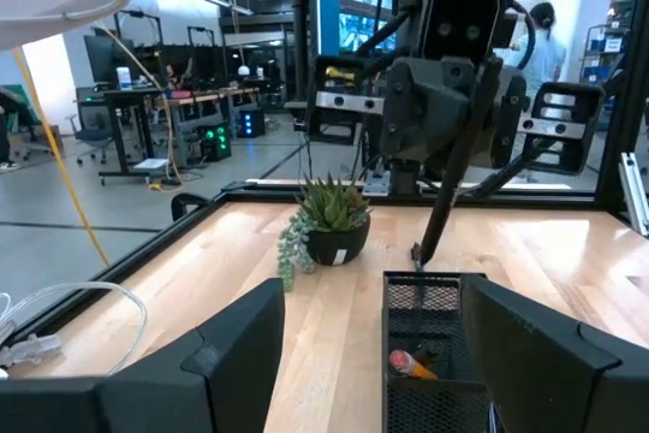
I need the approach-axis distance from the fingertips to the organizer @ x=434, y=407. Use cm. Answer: 11.9 centimeters from the fingertips.
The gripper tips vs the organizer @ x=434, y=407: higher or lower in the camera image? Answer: The gripper tips are higher in the camera image.
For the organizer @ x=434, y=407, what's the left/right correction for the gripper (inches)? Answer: 2.5 inches right, more or less.
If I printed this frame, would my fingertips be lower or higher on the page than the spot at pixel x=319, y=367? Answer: In the frame, the fingertips appear higher than the spot at pixel x=319, y=367.
